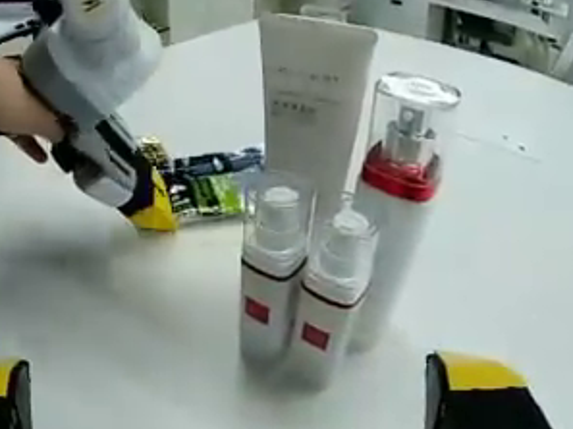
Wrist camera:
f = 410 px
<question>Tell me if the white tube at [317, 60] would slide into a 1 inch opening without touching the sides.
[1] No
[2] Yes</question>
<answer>1</answer>
